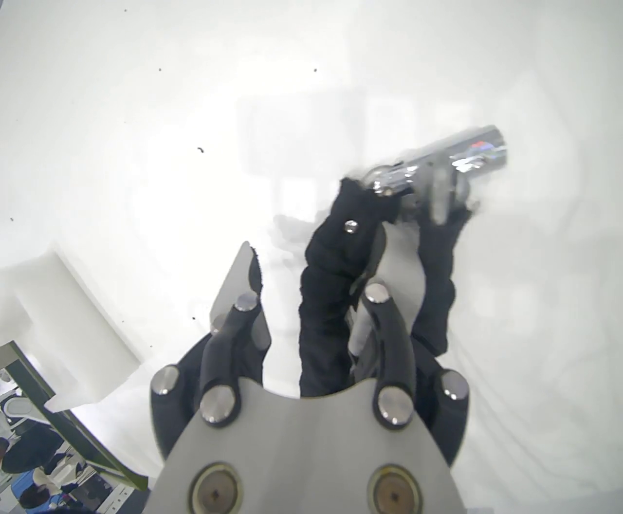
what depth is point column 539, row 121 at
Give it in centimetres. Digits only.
10
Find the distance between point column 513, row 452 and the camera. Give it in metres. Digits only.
0.15
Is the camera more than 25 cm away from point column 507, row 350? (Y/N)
N
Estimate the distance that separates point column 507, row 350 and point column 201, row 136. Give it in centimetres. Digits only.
23
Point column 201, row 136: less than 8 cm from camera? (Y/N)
N
